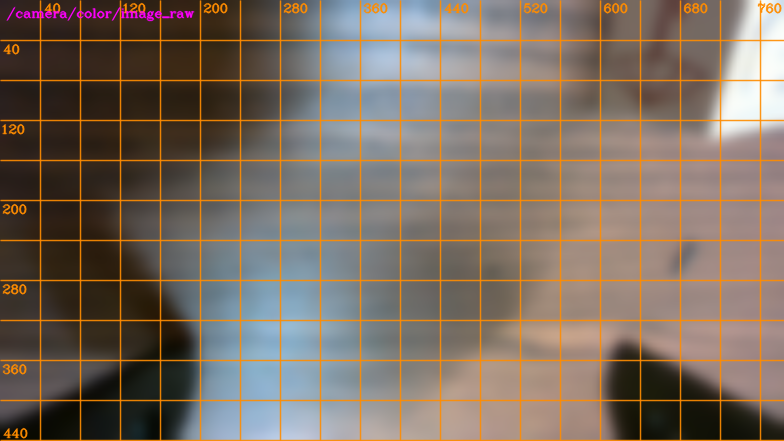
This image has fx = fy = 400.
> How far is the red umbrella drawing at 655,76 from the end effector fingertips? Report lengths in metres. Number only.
0.085
